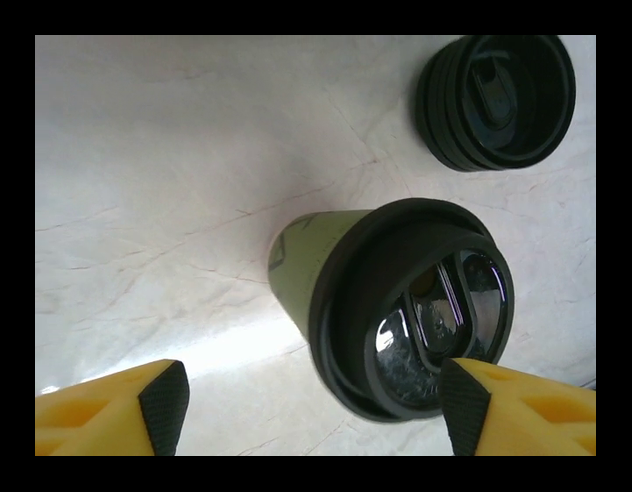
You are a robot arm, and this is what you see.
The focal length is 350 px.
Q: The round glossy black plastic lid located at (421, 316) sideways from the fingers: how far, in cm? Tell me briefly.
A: Best guess: 4 cm right.
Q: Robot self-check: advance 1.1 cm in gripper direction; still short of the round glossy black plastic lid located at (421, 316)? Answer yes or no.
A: Yes.
